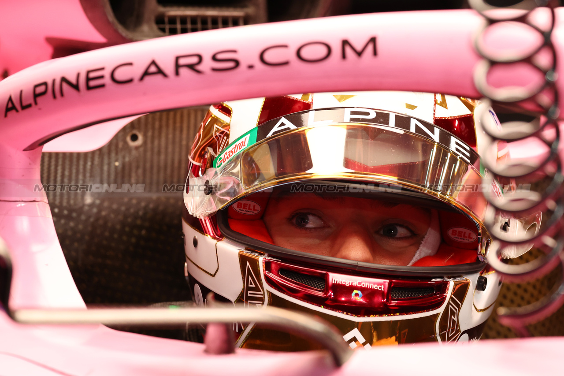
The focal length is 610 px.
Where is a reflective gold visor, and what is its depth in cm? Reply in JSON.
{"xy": [338, 164], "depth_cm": 50.7}
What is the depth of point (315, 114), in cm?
52.5
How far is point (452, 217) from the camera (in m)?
0.648
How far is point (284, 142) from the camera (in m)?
0.518
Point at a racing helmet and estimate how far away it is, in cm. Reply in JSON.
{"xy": [343, 215], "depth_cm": 58.1}
